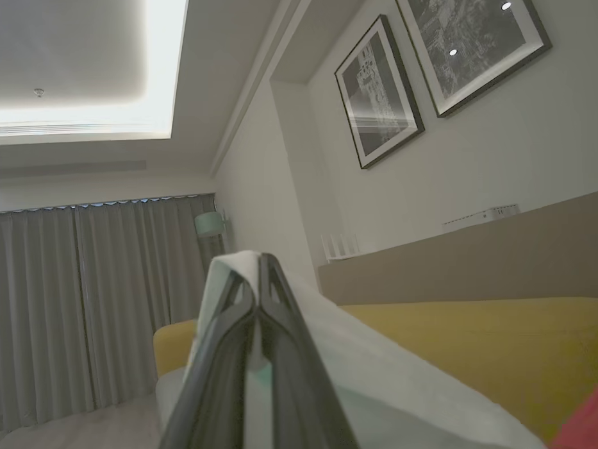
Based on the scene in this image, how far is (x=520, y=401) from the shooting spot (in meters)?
0.62

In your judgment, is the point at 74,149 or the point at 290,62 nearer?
the point at 290,62

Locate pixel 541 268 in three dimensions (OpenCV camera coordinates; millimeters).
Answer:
(618, 114, 870)

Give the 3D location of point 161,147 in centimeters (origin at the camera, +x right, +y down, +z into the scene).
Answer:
(-131.7, -74.0, 287.7)

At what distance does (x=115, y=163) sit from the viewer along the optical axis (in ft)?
9.69

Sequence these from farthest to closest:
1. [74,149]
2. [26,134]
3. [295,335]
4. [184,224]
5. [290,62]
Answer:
[184,224] > [74,149] > [26,134] > [290,62] > [295,335]

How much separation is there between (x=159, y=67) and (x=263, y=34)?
2.567 ft

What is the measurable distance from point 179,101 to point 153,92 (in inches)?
9.24

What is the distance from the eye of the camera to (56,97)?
2.12 meters

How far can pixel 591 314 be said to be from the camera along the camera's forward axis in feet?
2.08

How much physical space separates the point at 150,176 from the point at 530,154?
3.31 metres

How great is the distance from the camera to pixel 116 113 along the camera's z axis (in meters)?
2.47

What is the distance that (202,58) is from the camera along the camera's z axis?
1983 millimetres

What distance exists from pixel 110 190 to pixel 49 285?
114.4 cm

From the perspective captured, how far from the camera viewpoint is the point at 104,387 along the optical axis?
8.803 ft

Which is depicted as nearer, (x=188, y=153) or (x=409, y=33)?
(x=409, y=33)

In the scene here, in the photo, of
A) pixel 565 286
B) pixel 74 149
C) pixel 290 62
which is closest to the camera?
pixel 565 286

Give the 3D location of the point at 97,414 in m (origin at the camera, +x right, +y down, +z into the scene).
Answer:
(-1.747, 1.664, 2.413)

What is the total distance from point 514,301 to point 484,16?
3.116 ft

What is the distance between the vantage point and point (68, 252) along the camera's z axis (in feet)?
9.38

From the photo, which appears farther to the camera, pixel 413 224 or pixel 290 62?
pixel 290 62

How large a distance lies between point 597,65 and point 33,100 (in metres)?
3.05

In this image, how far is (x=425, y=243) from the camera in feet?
3.86
